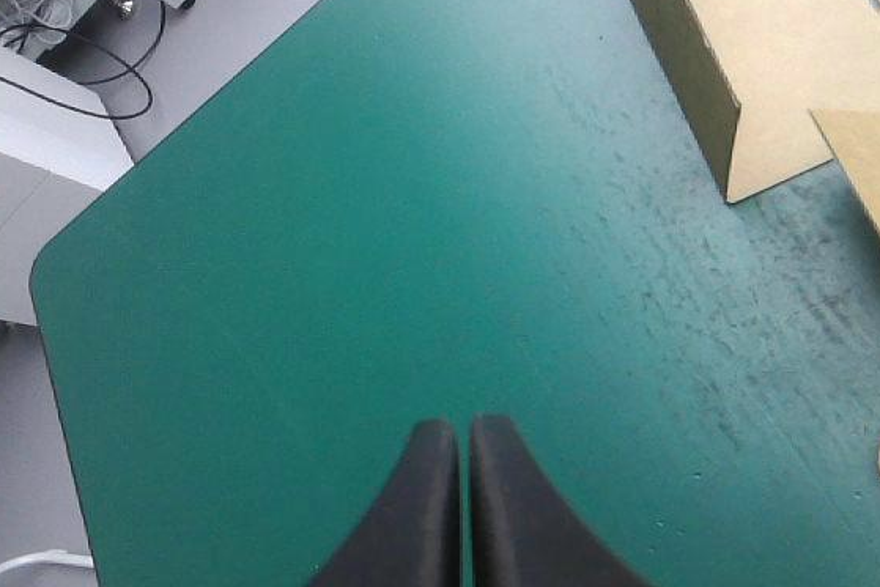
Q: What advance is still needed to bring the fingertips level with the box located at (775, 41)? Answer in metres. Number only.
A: 0.324
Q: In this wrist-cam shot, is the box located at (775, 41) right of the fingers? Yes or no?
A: Yes
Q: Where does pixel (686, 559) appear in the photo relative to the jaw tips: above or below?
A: Below
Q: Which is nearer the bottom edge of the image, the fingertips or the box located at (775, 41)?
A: The fingertips
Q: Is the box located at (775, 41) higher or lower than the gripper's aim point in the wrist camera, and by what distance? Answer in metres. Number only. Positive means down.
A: -0.039
